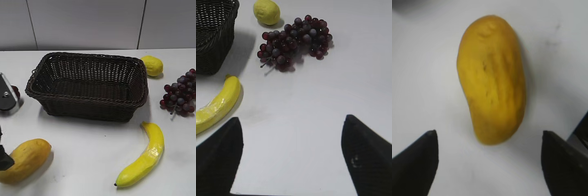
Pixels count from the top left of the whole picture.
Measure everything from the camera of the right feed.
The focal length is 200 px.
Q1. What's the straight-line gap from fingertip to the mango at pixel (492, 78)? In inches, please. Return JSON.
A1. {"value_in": 2.3}

